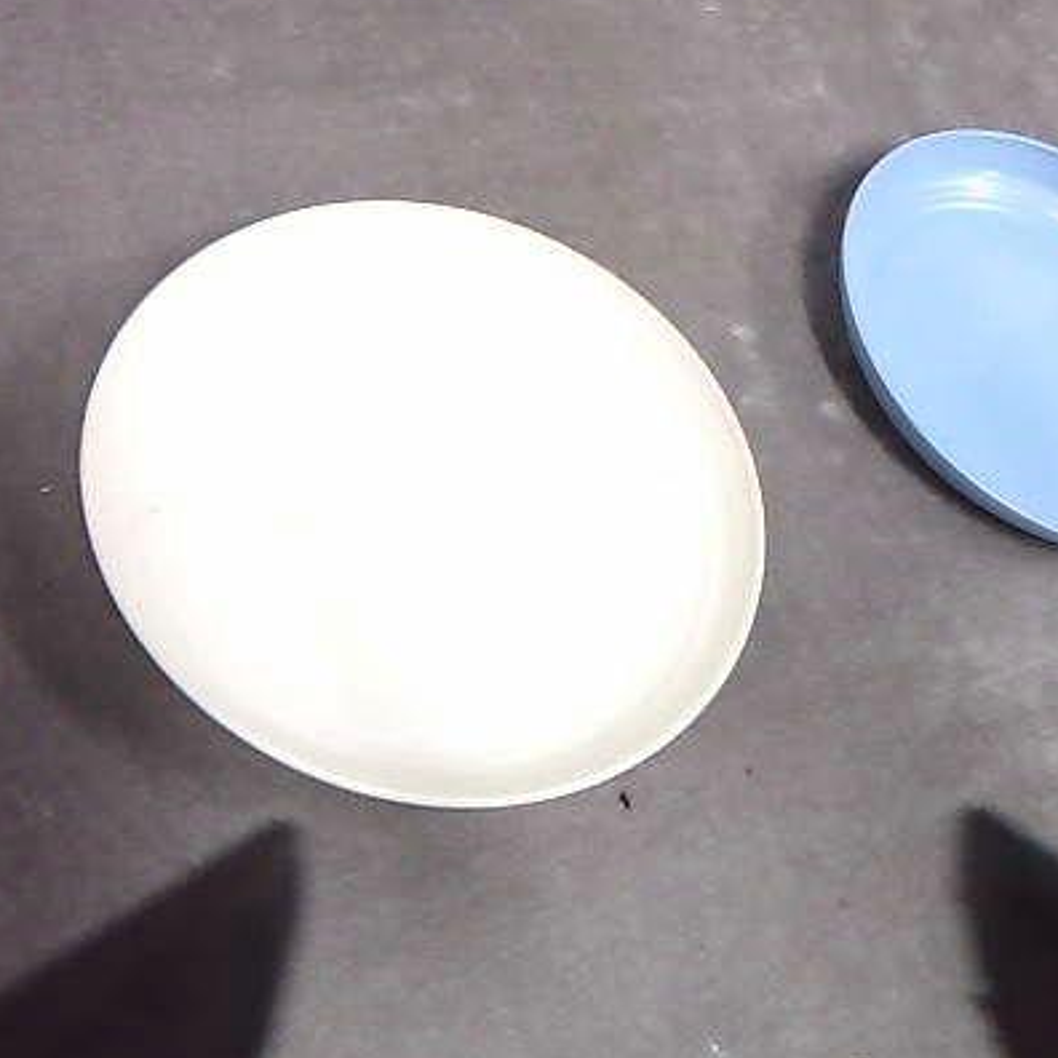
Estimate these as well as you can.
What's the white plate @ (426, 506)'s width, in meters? ~0.201 m
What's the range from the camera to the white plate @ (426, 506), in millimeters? ~381 mm
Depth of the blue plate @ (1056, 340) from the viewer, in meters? ~0.509 m
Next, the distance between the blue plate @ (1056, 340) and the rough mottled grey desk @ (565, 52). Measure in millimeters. ~234 mm
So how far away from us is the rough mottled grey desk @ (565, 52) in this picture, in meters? ~0.491 m
